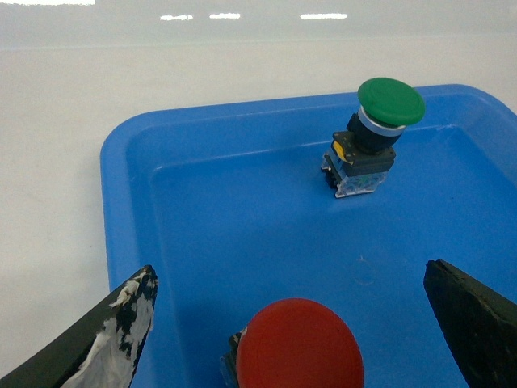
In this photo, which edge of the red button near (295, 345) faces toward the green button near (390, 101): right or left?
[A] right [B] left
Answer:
[A] right
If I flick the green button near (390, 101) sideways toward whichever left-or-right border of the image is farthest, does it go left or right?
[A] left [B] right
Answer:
[A] left
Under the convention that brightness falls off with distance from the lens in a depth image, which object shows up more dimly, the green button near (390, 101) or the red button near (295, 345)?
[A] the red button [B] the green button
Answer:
[B] the green button
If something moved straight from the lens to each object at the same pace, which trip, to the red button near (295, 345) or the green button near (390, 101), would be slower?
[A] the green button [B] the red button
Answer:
[A] the green button
